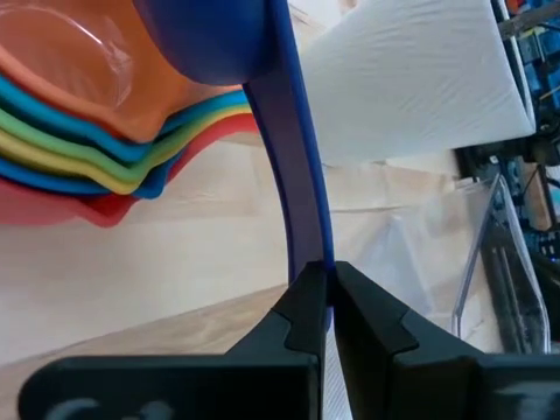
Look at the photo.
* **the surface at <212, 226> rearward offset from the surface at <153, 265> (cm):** 3.1
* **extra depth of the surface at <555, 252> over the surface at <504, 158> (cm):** 123.1
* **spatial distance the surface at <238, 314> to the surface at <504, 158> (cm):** 57.0
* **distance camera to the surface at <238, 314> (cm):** 20.5
